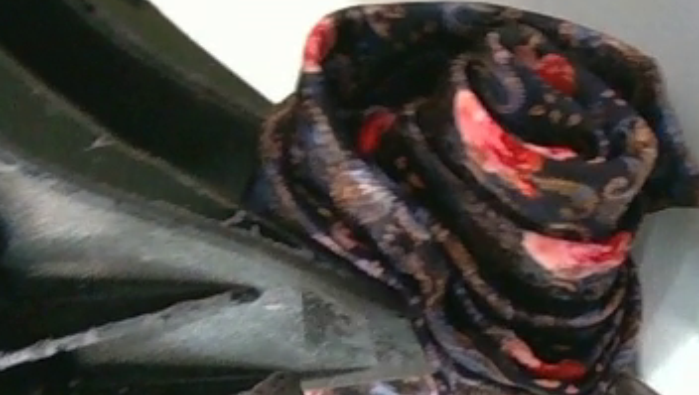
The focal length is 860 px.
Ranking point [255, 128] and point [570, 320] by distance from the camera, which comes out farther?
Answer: point [255, 128]
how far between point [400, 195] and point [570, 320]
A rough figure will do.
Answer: 0.03 metres
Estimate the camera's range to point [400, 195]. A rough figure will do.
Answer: 0.13 metres
